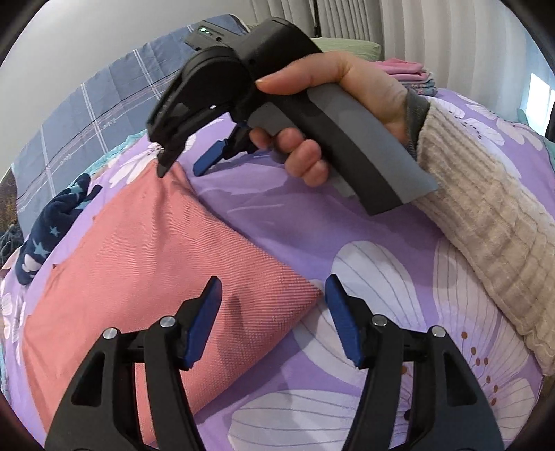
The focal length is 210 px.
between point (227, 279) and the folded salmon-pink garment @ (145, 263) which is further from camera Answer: the folded salmon-pink garment @ (145, 263)
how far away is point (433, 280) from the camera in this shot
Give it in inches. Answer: roughly 4.3 inches
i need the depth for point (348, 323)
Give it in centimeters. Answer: roughly 7.7 centimeters
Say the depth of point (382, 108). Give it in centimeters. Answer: roughly 9.0 centimeters
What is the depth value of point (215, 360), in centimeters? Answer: roughly 10.2 centimeters
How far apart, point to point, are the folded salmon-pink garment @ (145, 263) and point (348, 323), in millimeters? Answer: roughly 165 millimeters
